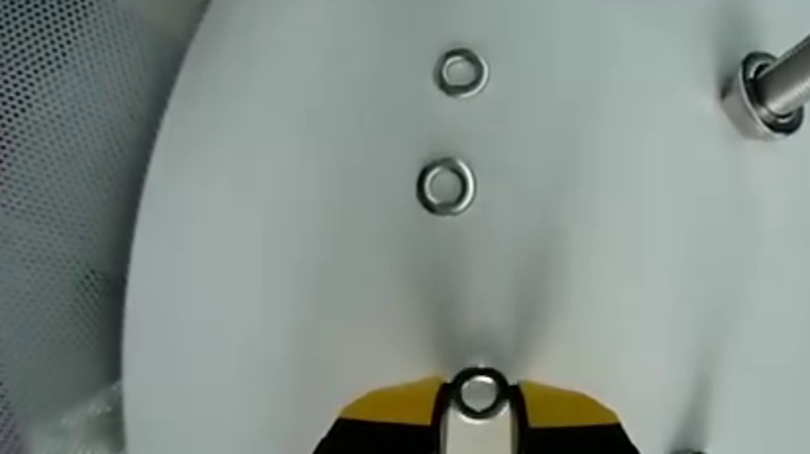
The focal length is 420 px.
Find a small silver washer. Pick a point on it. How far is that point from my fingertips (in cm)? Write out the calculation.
Where the fingertips would meet: at (474, 394), depth ≈ 12.5 cm
Small silver washer: at (435, 203), depth ≈ 13.5 cm
Forward = object depth - fingertip depth = 13.5 - 12.5 = 1.0 cm
Right of the fingertips ≈ -1.3 cm
Down from the fingertips ≈ -6.2 cm
Distance = sqrt(forward^2 + right^2 + down^2) = sqrt(1.0^2 + (-1.3)^2 + (-6.2)^2) = 6.4 cm
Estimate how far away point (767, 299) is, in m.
0.127
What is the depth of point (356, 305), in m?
0.129
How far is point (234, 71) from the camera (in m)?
0.147
